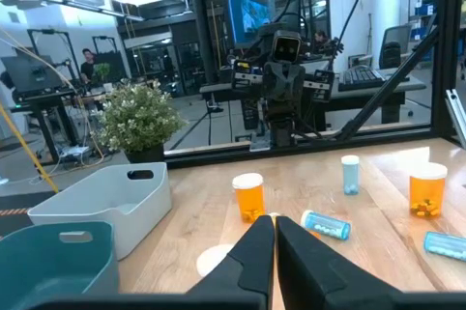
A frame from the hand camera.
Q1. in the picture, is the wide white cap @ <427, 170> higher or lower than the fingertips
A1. higher

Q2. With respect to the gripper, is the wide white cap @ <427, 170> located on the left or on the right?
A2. right

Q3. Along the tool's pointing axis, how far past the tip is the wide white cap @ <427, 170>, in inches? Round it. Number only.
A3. 11

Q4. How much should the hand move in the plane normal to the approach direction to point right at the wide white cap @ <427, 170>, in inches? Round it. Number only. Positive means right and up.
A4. (9, -3)

